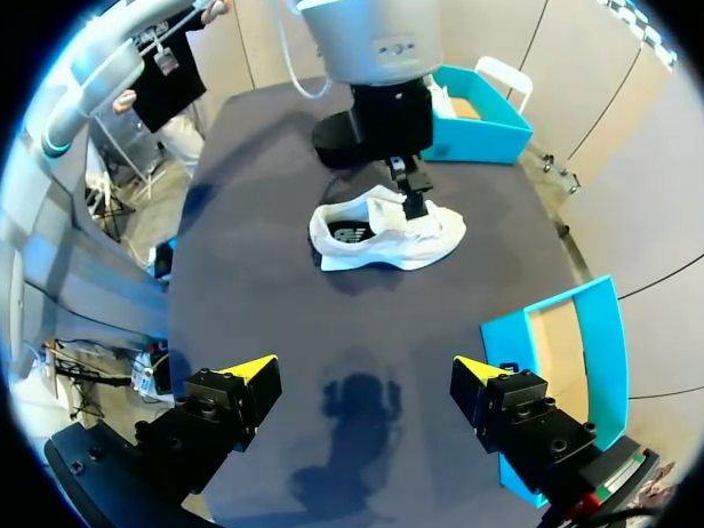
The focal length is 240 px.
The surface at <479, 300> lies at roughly 41.5 cm from the camera.
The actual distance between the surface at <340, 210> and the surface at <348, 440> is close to 39.4 cm.
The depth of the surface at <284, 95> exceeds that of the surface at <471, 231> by 23.6 cm.
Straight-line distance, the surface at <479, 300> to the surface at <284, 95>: 90.5 cm.
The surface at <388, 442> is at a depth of 32.5 cm.
